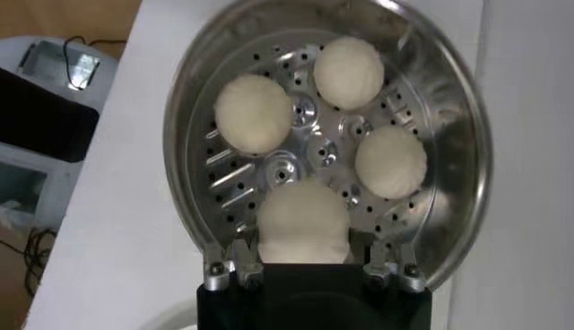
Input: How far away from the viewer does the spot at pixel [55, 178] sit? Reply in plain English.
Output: From the lens, the spot at pixel [55, 178] is about 856 mm away.
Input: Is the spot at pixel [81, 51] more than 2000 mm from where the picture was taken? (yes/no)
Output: no
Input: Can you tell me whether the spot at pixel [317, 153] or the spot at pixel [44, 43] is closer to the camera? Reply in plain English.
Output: Between the spot at pixel [317, 153] and the spot at pixel [44, 43], the lens is nearest to the spot at pixel [317, 153].
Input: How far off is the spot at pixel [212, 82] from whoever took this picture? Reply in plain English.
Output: Seen from the camera, the spot at pixel [212, 82] lies at a depth of 302 mm.
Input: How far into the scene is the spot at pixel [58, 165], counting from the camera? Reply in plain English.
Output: Looking through the camera, the spot at pixel [58, 165] is about 859 mm away.
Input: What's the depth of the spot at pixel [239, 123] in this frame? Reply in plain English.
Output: Looking through the camera, the spot at pixel [239, 123] is about 266 mm away.
